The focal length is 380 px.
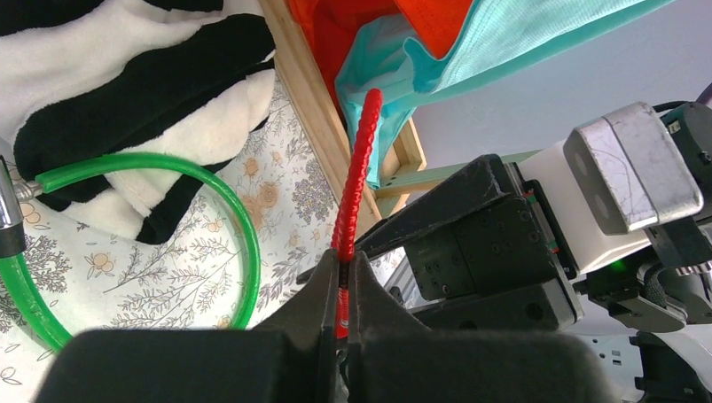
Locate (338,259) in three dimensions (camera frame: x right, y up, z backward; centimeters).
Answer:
(-0.6, -2.0, -13.0)

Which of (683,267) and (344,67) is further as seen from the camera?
(344,67)

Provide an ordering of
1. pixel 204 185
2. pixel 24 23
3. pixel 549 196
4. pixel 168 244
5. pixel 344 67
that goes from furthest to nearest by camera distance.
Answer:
pixel 344 67
pixel 204 185
pixel 168 244
pixel 24 23
pixel 549 196

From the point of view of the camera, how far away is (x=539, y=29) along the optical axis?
0.241 meters

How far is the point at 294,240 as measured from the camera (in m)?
0.476

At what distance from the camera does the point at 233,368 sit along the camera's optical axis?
1.24 inches

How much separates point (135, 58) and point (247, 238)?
7.65 inches

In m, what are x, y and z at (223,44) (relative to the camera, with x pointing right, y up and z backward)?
(-0.113, 0.133, -0.324)

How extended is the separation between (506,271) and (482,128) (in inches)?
22.63

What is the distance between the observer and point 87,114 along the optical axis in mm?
247

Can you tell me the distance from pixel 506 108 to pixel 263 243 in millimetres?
498

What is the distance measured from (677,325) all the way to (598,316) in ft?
0.830

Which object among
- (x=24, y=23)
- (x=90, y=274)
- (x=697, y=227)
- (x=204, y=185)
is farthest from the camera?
(x=204, y=185)

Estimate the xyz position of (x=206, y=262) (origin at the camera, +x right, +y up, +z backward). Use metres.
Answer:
(-0.146, -0.060, -0.366)

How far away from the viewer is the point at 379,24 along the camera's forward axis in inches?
19.75

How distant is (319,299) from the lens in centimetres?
9.3

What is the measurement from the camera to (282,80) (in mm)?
482

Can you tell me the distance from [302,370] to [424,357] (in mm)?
20

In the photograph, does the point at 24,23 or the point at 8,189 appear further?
the point at 24,23

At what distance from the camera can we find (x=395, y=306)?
89 mm

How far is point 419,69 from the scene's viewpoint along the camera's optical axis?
0.293 meters

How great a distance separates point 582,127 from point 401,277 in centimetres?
59.2

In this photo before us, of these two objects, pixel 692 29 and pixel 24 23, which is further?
pixel 692 29
